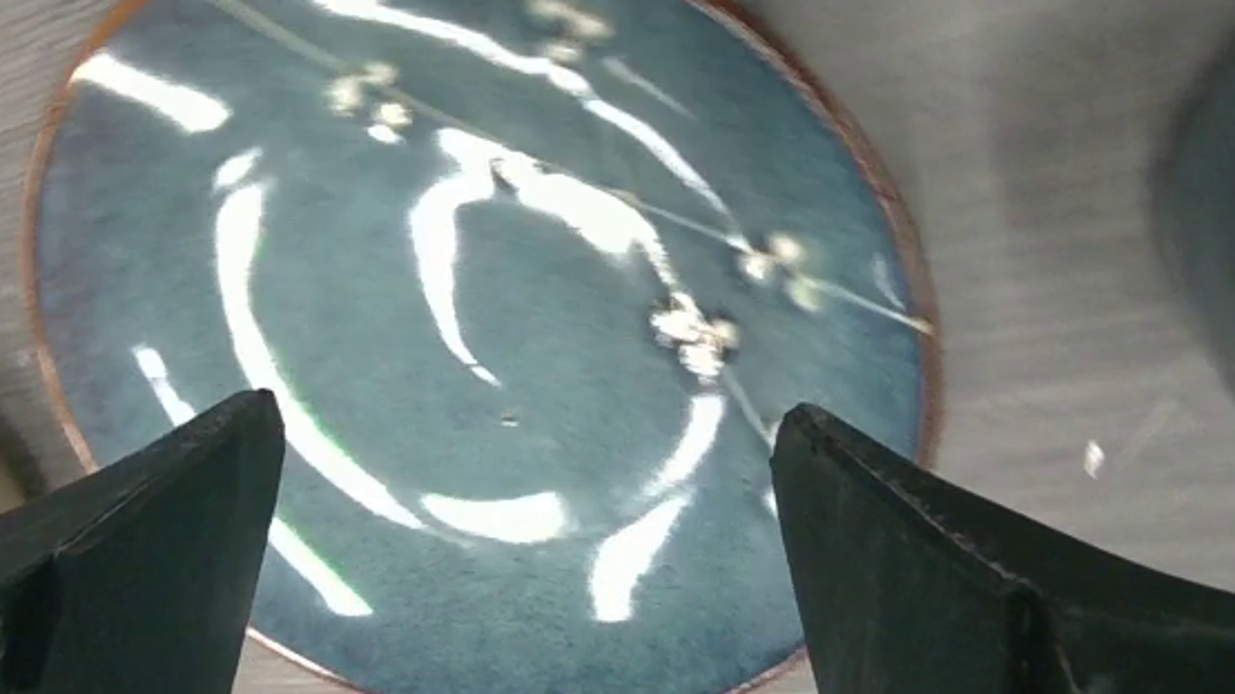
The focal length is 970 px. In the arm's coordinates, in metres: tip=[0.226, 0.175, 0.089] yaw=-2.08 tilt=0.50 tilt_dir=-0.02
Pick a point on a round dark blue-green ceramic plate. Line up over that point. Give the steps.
Round dark blue-green ceramic plate: pixel (453, 195)
Where the gripper would land: (613, 252)
Gap right in the picture: about -0.037 m
Gap up in the picture: about 0.011 m
Picture right, in the arm's axes = (cos(yaw), sin(yaw)) = (cos(-2.08), sin(-2.08)) = (-0.487, -0.873)
Picture up, in the arm's axes = (-sin(yaw), cos(yaw)) = (0.873, -0.487)
Move = gap right * picture right + gap up * picture up = -0.037 * (-0.487, -0.873) + 0.011 * (0.873, -0.487) = (0.028, 0.027) m
Goal = tip + move = (0.226, 0.175) + (0.028, 0.027) = (0.254, 0.202) m
Distance to move = sqrt(0.028^2 + 0.027^2) = 0.039 m
Lined up before the move (within 0.02 m)? 0.039 >= 0.02, so no
